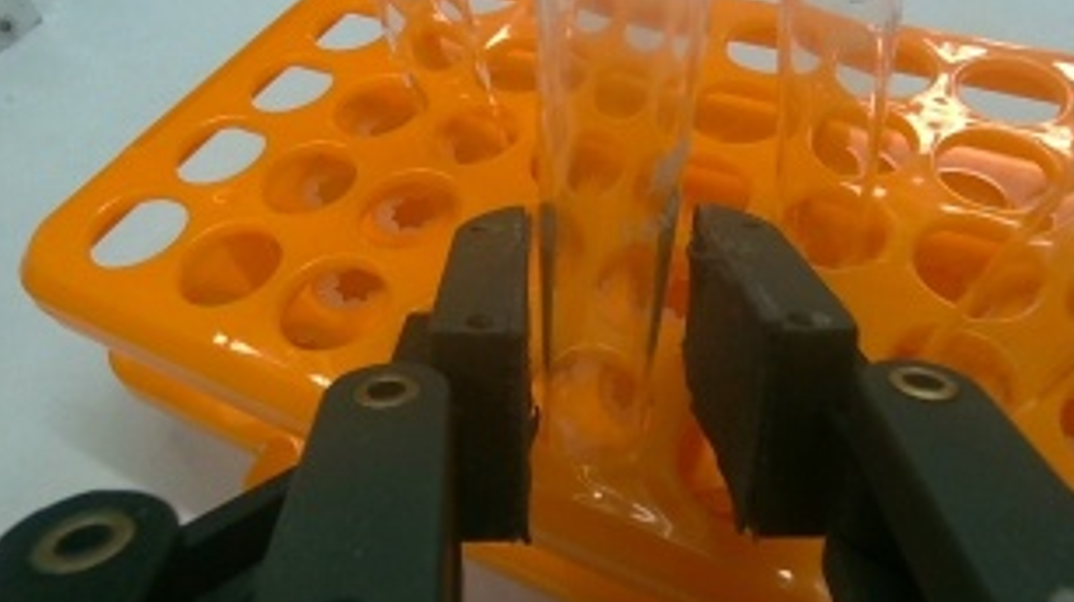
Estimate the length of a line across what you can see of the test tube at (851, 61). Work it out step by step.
True size ≈ 1.5 cm
Opposite edges: (782, 59), (894, 63)
Apparent size = sqrt((894 - 782)^2 + (63 - 59)^2) = 112 px
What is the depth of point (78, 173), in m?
0.226
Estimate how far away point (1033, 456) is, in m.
0.062
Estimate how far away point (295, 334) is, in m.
0.119
